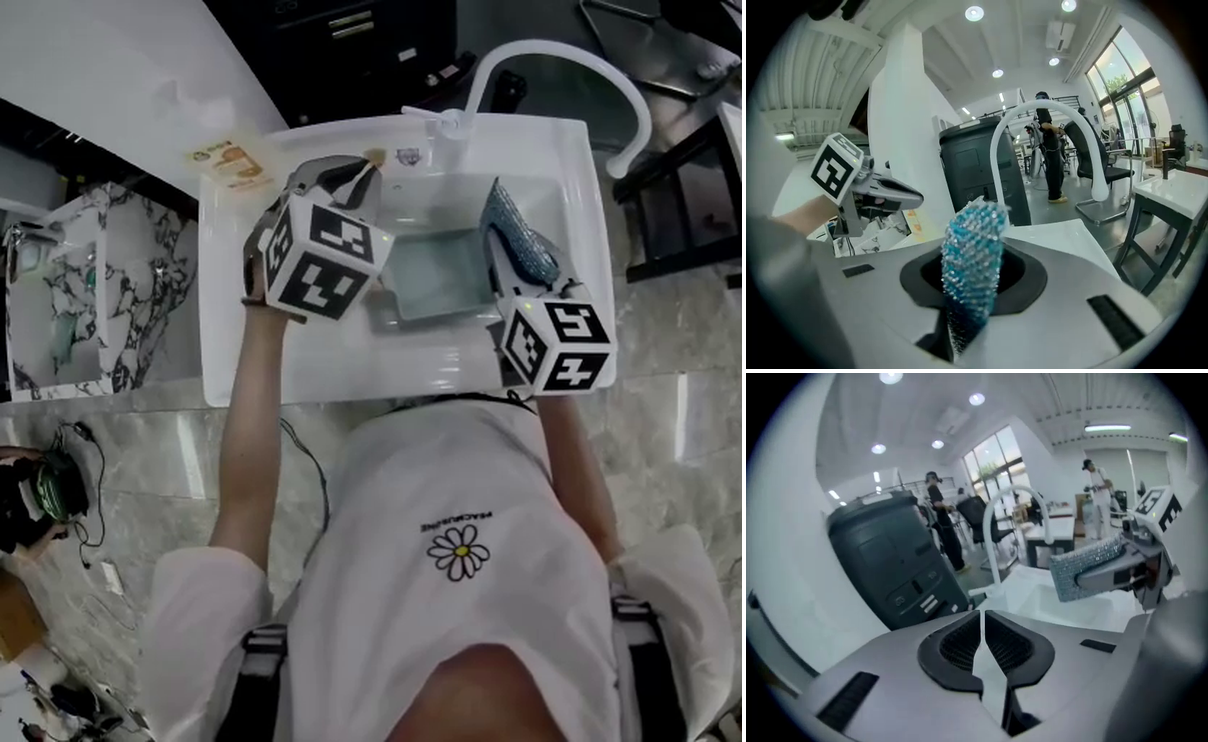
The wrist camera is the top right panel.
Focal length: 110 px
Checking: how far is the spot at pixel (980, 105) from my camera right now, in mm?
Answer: 4848 mm
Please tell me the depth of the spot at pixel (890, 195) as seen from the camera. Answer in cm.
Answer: 13.7 cm
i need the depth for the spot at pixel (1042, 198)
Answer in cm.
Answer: 164.2 cm
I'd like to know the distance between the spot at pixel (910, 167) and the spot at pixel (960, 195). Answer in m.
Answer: 0.387 m
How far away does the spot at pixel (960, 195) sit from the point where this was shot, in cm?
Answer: 76.4 cm
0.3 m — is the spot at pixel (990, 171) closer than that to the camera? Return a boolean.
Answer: false
